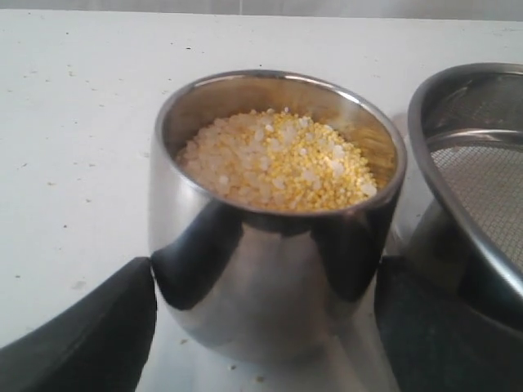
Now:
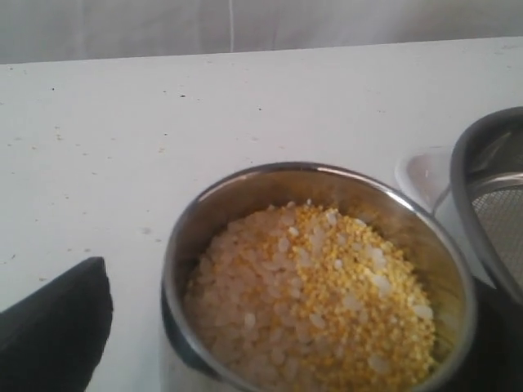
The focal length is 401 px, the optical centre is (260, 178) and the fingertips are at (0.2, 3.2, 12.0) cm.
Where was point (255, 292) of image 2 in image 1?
[230, 164]
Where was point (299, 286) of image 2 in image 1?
[268, 163]
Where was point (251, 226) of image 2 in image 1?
[233, 123]
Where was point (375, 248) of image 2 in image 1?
[337, 145]
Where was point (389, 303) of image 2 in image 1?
[340, 180]
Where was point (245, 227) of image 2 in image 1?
[229, 123]
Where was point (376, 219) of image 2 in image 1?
[341, 124]
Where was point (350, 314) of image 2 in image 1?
[307, 183]
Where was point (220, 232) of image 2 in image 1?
[207, 125]
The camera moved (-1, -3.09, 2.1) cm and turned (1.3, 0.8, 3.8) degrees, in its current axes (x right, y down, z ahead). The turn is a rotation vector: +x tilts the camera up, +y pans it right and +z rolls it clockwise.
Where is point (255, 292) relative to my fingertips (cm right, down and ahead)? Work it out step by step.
Same point in image 1: (230, 164)
Lens distortion: small
With the camera's turn undone = (230, 164) rotated by (-1.3, -0.8, -3.8) degrees = (224, 175)
Parallax in y = 175 - 292 = -117 px
Pixels from centre = 175 - 178 = -3 px
Depth = (focal length * move down - pixels from centre * move ahead) / parallax = (401 * (-3.09) - (-3) * 2.1) / (-117) = (-1239.09 - (-6.3)) / (-117) = -1232.79 / (-117) = 10.5 cm
Right of the camera = (x - centre x) * depth / focal length = (255 - 260) * 10.5 / 401 = -0.1 cm
Down from the camera = (y - centre y) * depth / focal length = (292 - 178) * 10.5 / 401 = 3.0 cm
Offset = (right, down, depth) - fingertips = (-0.1, 3.0, 10.5) - (0.2, 3.2, 12.0) = (-0.3, -0.2, -1.5) cm
Would the fingertips close on that exact spot? yes
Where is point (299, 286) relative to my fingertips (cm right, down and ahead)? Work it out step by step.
Same point in image 1: (268, 163)
Lens distortion: small
With the camera's turn undone = (268, 163) rotated by (-1.3, -0.8, -3.8) degrees = (262, 172)
Parallax in y = 172 - 286 = -114 px
Pixels from centre = 172 - 178 = -6 px
Depth = (focal length * move down - pixels from centre * move ahead) / parallax = (401 * (-3.09) - (-6) * 2.1) / (-114) = (-1239.09 - (-12.6)) / (-114) = -1226.49 / (-114) = 10.8 cm
Right of the camera = (x - centre x) * depth / focal length = (299 - 260) * 10.8 / 401 = 1.1 cm
Down from the camera = (y - centre y) * depth / focal length = (286 - 178) * 10.8 / 401 = 2.9 cm
Offset = (right, down, depth) - fingertips = (1.1, 2.9, 10.8) - (0.2, 3.2, 12.0) = (0.9, -0.3, -1.2) cm
Would the fingertips close on that exact spot? yes
